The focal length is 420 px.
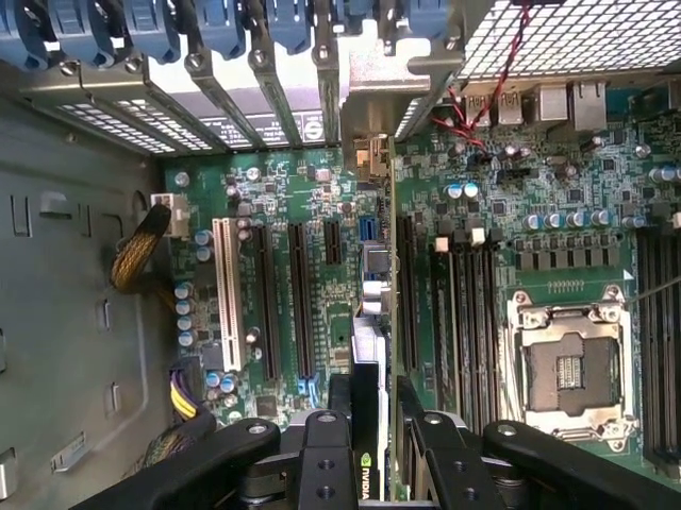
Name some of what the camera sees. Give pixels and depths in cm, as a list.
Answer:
- empty processor socket [564, 367]: 24.8 cm
- gpu [367, 351]: 14.0 cm

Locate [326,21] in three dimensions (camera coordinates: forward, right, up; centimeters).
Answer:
(12.8, -0.5, 7.3)

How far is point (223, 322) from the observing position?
0.23 m

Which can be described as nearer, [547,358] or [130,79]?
[130,79]

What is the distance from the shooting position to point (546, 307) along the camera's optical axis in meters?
0.24

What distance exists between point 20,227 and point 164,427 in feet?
0.47

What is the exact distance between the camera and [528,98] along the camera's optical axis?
0.737ft

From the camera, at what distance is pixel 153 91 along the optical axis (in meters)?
0.14

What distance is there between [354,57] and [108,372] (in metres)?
0.17

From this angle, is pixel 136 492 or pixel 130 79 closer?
pixel 136 492

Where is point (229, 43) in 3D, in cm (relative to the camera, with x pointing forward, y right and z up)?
(12.3, -3.3, 6.4)

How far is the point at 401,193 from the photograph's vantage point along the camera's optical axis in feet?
0.79

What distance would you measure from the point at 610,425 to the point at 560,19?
0.23 m

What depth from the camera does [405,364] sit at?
0.25 meters

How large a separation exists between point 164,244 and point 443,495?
0.21 m

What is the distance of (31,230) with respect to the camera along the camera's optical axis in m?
0.14

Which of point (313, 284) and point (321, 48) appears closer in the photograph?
point (321, 48)

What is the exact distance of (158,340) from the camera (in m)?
0.23
